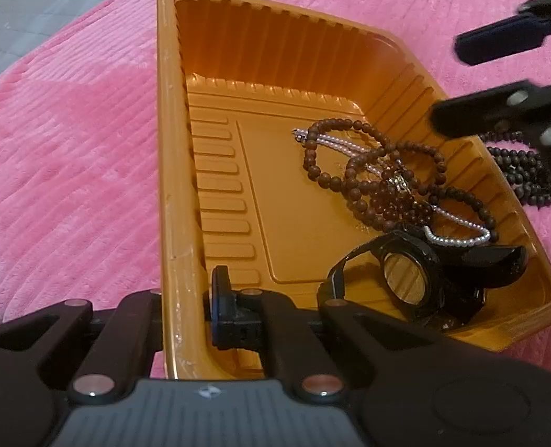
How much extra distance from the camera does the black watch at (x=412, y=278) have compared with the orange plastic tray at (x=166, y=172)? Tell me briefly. Roughly 65 mm.
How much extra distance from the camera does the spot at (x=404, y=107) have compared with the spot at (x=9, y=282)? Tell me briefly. Roughly 51 mm.
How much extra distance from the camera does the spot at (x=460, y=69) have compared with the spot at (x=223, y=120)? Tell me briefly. Roughly 97 mm.
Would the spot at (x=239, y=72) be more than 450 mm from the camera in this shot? No.
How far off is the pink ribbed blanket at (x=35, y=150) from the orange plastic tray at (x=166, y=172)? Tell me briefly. Looks like 246 mm.
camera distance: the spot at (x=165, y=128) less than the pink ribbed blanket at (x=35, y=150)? Yes.
